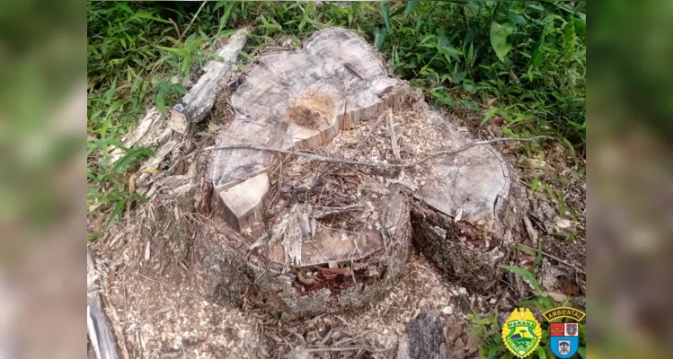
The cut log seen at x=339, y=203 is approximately 88 centimeters in width.
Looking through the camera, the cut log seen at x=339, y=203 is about 167 centimeters away.
